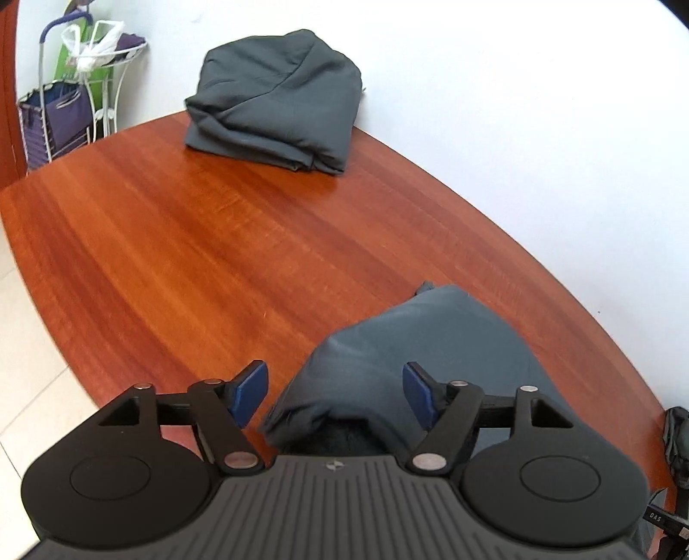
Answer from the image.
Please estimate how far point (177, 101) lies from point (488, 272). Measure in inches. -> Roughly 42.7 inches
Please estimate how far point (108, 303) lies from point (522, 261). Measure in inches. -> Roughly 25.4 inches
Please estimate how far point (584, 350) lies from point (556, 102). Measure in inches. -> Roughly 17.8 inches
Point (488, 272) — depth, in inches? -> Roughly 18.3 inches
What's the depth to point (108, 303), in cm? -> Roughly 23.3 centimeters
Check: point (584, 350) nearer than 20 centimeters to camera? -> No
